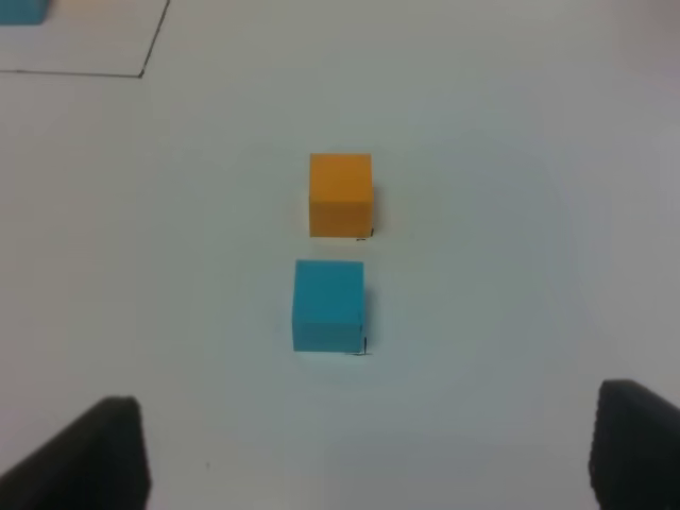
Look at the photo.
**the spot at pixel x=96, y=69 vs the spot at pixel x=636, y=312, which is further away
[A] the spot at pixel x=96, y=69 [B] the spot at pixel x=636, y=312**
[A]

**the spot at pixel x=62, y=266 vs the spot at pixel x=601, y=130, which is further away
[A] the spot at pixel x=62, y=266 [B] the spot at pixel x=601, y=130**
[B]

**the spot at pixel x=24, y=235 vs the matte light-blue cube at pixel x=328, y=305, which is further away
[A] the spot at pixel x=24, y=235 [B] the matte light-blue cube at pixel x=328, y=305**
[A]

**the spot at pixel x=249, y=325 vs the spot at pixel x=629, y=33, which is further away
[A] the spot at pixel x=249, y=325 [B] the spot at pixel x=629, y=33**
[B]

**How far off is the matte orange cube at pixel x=341, y=193 from whoever took this picture?
[A] 16.1 inches [B] 6.2 inches [C] 10.0 inches**
[A]

**Taking depth into account, what's the distance between the matte orange cube at pixel x=341, y=193 and the spot at pixel x=62, y=266?
[A] 7.3 inches [B] 3.9 inches [C] 26.3 inches [D] 13.9 inches**
[A]

